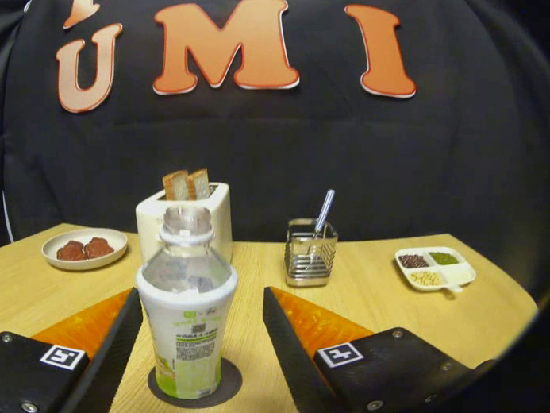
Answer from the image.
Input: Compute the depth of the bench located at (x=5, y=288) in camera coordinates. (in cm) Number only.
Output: 21.7
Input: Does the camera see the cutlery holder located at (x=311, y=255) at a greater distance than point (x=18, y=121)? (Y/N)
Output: N
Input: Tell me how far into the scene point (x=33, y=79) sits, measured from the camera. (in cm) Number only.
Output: 49.7
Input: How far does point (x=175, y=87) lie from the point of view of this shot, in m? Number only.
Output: 0.493
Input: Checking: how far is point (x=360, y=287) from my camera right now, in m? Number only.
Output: 0.360
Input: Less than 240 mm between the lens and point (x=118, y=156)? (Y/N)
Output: N
